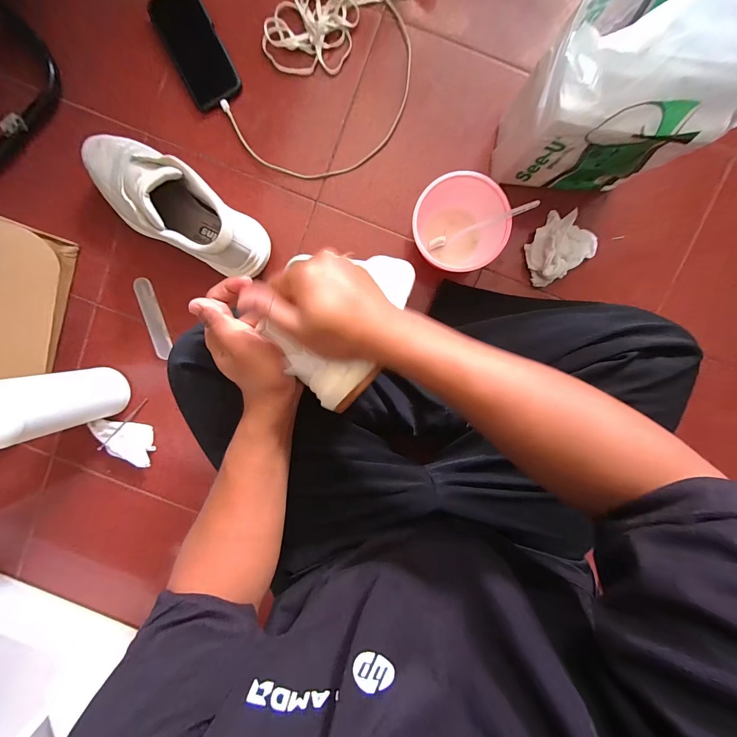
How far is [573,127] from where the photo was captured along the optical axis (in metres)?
0.361

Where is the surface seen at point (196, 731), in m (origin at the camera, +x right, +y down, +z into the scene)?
(-0.101, 0.212, 0.183)

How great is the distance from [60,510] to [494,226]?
0.943 metres

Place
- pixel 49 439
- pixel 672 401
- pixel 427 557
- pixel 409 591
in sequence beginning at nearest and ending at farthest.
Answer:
pixel 409 591
pixel 427 557
pixel 672 401
pixel 49 439

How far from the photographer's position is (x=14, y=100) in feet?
1.822

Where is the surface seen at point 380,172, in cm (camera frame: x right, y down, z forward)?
(2.0, -32.1, 51.4)

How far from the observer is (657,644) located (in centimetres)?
15.1

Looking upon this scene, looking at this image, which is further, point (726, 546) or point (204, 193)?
point (204, 193)

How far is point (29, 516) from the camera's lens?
0.609m

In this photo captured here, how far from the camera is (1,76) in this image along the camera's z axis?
1.769 ft

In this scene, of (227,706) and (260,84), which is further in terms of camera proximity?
(260,84)

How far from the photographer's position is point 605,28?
1.146ft

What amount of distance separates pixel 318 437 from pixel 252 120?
518 mm

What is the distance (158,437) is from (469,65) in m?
0.803

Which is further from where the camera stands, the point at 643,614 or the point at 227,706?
the point at 227,706

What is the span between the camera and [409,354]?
0.780 ft

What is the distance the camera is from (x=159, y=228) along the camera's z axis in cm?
43.4

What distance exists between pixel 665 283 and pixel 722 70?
0.992 feet

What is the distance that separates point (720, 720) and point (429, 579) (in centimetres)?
18.7

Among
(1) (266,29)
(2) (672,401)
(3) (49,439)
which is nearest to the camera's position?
(2) (672,401)

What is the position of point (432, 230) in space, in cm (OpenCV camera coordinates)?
(10.6, -22.8, 51.6)

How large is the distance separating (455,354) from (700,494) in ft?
0.505

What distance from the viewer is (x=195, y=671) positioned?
216 millimetres
